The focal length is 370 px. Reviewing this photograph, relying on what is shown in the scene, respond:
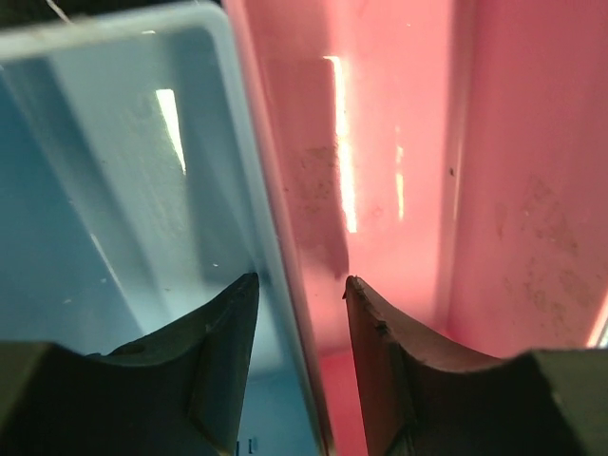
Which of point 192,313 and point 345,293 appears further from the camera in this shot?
point 345,293

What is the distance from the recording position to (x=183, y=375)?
6.2 centimetres

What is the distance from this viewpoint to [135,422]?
0.052m

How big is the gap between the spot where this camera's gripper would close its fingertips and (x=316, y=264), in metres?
0.010

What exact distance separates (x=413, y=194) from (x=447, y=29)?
0.056 metres

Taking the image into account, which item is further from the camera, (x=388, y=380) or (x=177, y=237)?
(x=177, y=237)

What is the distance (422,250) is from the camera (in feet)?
0.514

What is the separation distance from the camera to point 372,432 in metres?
0.097

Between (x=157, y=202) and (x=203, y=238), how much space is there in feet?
0.069

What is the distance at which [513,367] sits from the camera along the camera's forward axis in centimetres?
4.0

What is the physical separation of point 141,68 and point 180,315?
0.097 metres

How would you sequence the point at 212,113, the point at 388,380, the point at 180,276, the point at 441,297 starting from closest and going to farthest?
the point at 388,380 → the point at 212,113 → the point at 180,276 → the point at 441,297

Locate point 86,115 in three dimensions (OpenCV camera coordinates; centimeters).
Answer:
(-6.7, -3.6, 11.3)

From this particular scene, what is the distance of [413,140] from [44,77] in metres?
0.118

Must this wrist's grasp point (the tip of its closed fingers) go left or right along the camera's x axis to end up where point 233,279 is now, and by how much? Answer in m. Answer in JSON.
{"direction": "left", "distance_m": 0.027}

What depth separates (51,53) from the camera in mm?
104

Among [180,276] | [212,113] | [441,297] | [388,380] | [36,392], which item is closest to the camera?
[36,392]

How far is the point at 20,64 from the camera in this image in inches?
4.11

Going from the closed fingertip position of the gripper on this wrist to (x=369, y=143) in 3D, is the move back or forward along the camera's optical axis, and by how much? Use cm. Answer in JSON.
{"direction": "back", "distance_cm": 1.8}

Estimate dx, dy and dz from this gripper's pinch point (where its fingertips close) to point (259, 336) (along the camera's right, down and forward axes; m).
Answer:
(-0.019, 0.029, 0.019)

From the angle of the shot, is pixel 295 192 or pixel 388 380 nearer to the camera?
pixel 388 380

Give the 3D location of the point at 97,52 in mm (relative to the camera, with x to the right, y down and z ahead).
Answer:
(-60, -51, 105)

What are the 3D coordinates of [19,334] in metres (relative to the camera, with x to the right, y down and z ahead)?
(-0.086, 0.031, 0.110)

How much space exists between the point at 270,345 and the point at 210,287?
0.139 ft

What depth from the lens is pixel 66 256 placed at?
12.6cm

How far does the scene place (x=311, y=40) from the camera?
11.1 cm
